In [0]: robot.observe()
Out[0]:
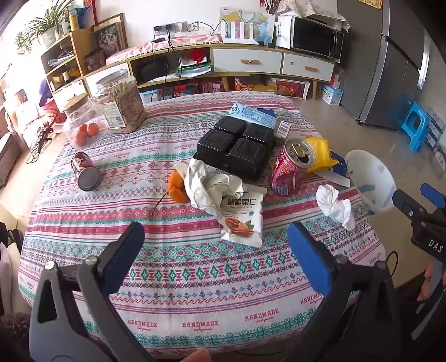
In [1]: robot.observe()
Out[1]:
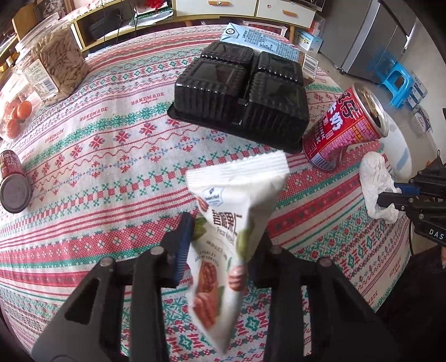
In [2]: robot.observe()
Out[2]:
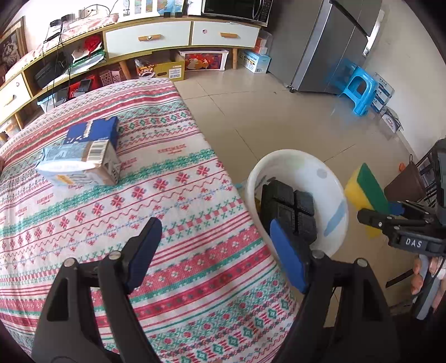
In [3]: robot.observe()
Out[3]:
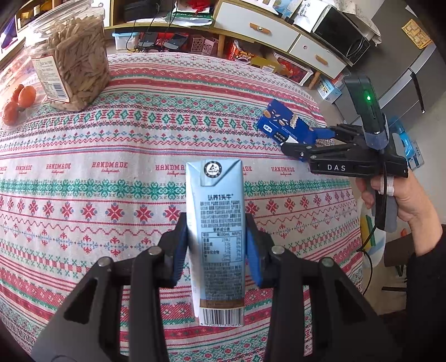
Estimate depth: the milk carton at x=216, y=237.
The milk carton at x=216, y=237 sits 3.7 inches from the camera.
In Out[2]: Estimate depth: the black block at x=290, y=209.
Seen from the camera, the black block at x=290, y=209 lies at a depth of 10.3 inches.
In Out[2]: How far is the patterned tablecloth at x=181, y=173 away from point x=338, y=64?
The Euclidean distance from the patterned tablecloth at x=181, y=173 to point x=338, y=64 measures 59.3 inches.
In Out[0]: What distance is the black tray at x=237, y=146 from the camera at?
Along the camera's viewing axis, the black tray at x=237, y=146 is 9.8 inches out.
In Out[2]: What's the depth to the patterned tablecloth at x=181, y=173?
The distance between the lens and the patterned tablecloth at x=181, y=173 is 8.2 inches.
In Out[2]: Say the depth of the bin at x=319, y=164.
Along the camera's viewing axis, the bin at x=319, y=164 is 10.4 inches out.
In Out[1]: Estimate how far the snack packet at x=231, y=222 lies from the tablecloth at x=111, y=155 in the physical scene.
distance from the tablecloth at x=111, y=155 to the snack packet at x=231, y=222 is roughly 5.0 inches
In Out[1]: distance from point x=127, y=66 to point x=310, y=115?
The direct distance between point x=127, y=66 and point x=310, y=115 works out to 10.5 inches.
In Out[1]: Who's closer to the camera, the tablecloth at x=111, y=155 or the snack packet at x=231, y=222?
Between the snack packet at x=231, y=222 and the tablecloth at x=111, y=155, the nearer to the camera turns out to be the snack packet.
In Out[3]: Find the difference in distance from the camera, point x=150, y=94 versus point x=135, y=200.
The extra depth of point x=150, y=94 over point x=135, y=200 is 2.1 inches.
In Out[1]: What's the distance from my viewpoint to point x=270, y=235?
Point x=270, y=235 sits 4.7 inches from the camera.
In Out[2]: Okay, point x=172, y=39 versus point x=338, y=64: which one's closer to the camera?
Weighing point x=172, y=39 against point x=338, y=64 for camera distance, the nearer is point x=172, y=39.
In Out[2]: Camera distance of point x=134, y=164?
Measured from the camera, point x=134, y=164 is 7.9 inches away.
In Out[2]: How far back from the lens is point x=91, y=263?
Seen from the camera, point x=91, y=263 lies at a depth of 2.4 inches.
